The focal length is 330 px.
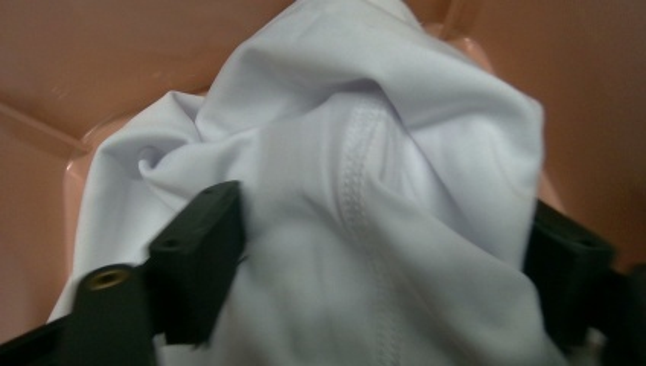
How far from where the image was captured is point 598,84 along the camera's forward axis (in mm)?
87

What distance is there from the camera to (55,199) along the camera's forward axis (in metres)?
0.126

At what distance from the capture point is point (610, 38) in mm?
81

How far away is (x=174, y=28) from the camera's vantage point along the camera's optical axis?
0.361 feet

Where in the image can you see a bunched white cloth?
(366, 189)

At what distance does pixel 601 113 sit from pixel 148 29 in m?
0.138

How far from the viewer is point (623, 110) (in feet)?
0.272

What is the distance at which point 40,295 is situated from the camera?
0.110 m

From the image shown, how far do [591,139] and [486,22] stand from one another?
0.181 ft

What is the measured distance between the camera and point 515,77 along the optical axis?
11.6cm

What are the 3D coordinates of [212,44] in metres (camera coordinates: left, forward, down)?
(0.040, 0.120, -0.050)

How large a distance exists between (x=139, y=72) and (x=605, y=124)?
0.149 metres

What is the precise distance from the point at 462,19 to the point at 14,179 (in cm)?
17.0

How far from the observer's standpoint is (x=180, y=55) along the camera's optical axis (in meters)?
0.120

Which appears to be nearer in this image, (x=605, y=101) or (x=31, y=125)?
(x=605, y=101)

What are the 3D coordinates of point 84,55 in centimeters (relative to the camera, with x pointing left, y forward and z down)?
(7.8, 10.8, -4.2)

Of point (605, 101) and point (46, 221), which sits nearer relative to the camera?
point (605, 101)
